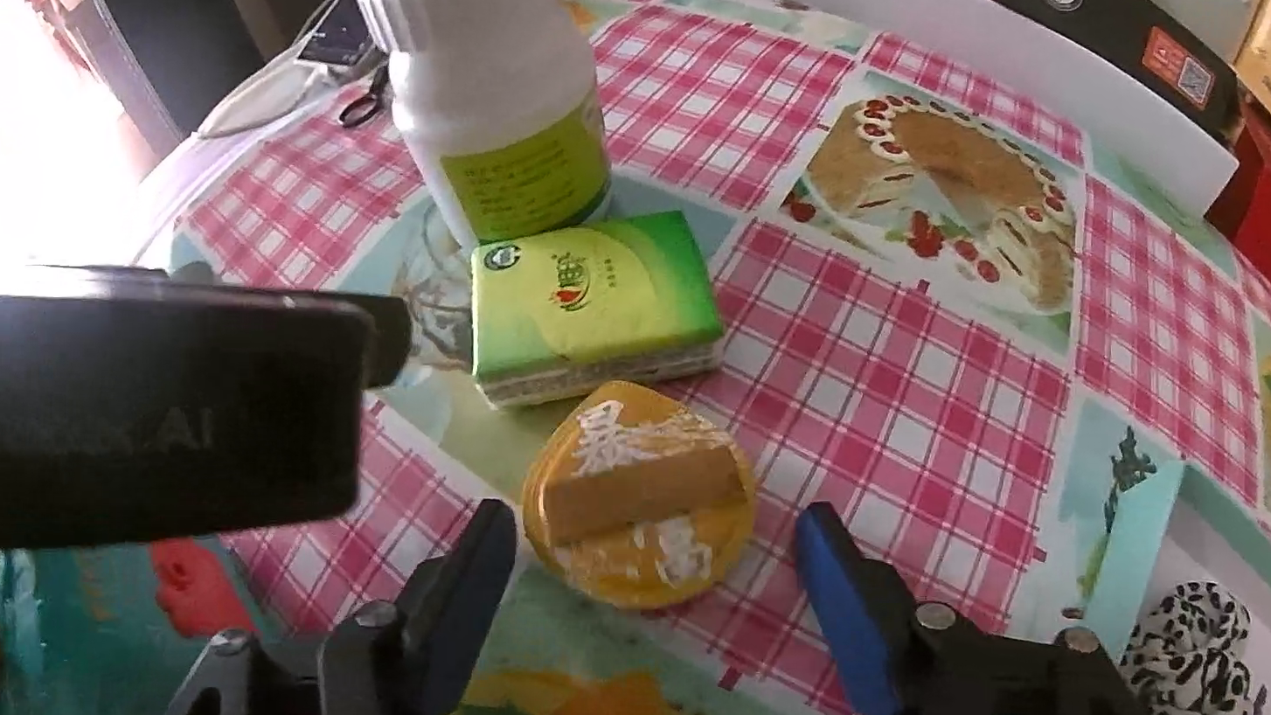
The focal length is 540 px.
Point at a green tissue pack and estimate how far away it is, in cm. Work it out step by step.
Position in the image: (593, 306)
Edge pixels: (472, 330), (711, 285)
Apparent size = sqrt((711 - 472)^2 + (330 - 285)^2) = 243 px
Actual size: about 6.2 cm
Distance from the camera = focal length * actual size / apparent size = 540 * 6.2 / 243 = 13.8 cm
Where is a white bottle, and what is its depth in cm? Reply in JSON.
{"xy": [489, 74], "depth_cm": 10.7}
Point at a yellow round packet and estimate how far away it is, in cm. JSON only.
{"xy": [642, 503], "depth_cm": 11.3}
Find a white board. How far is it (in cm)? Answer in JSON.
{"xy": [974, 39], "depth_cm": 23.6}
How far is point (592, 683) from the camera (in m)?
0.108
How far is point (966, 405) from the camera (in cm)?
13.6
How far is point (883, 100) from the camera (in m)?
0.201
